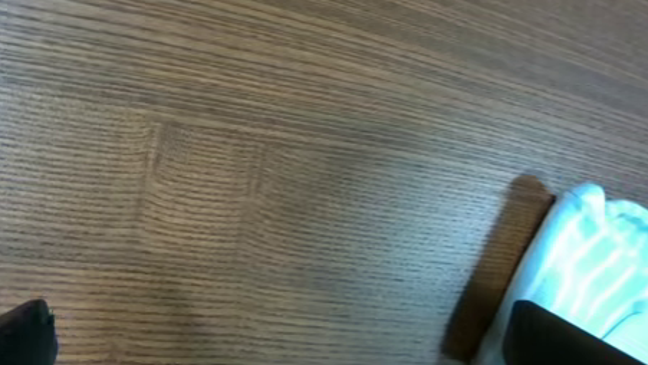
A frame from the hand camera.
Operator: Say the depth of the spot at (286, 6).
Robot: about 16.5cm
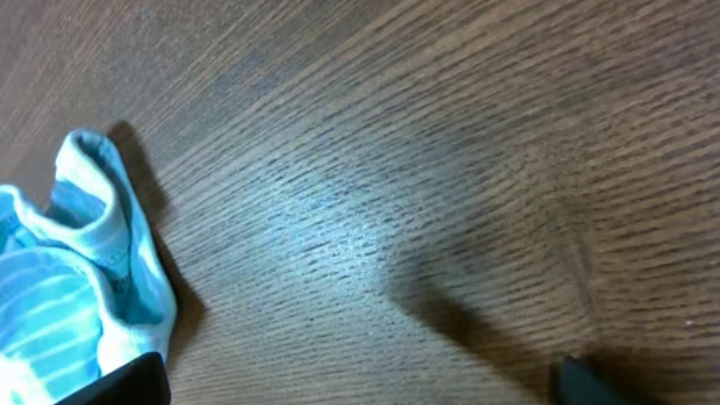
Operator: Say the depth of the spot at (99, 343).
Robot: about 18.3cm
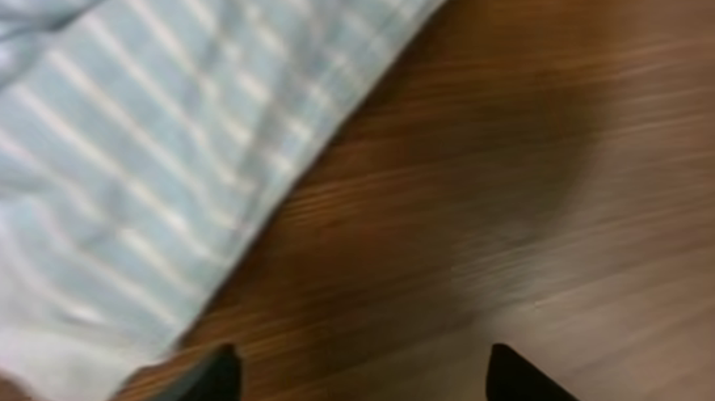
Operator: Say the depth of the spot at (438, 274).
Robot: about 14.9cm
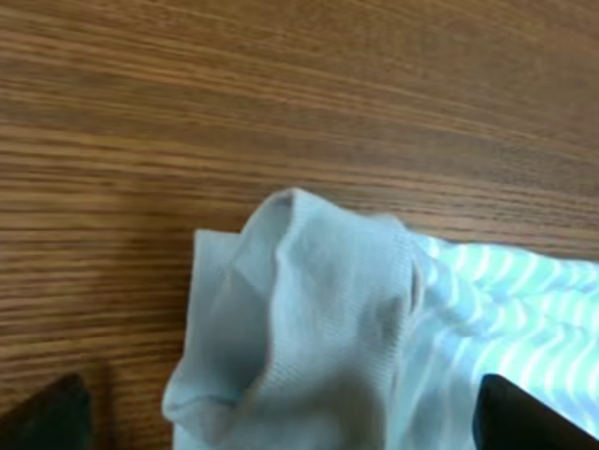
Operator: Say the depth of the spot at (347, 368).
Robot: about 10.4cm
